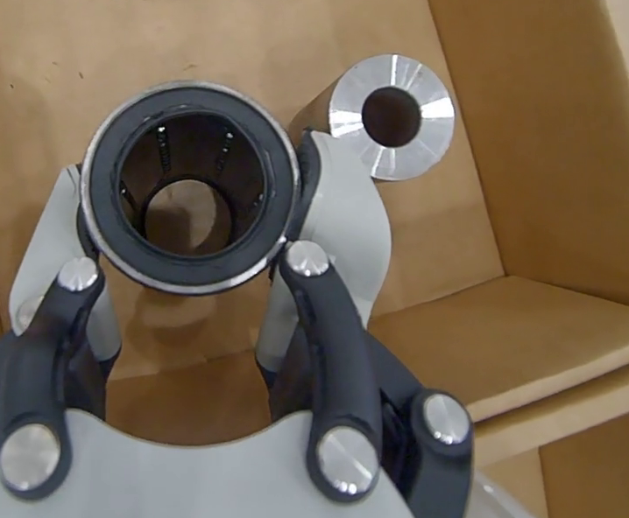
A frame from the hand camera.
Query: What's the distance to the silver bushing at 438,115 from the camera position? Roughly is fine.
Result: 13 cm.
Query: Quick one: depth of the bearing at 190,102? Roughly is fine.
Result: 10 cm.
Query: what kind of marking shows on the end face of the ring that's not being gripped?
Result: shiny streaks radiating from the hole
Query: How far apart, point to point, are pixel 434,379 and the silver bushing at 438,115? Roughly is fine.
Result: 8 cm.
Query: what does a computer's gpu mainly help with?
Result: rendering graphics
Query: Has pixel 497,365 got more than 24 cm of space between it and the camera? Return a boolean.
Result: False
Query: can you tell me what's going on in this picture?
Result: a grey and black robot gripper is holding a dark-lined metal ring over a cardboard box, with a thick silver metal cylinder with a hole in it nearby.
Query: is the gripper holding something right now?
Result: yes, it is
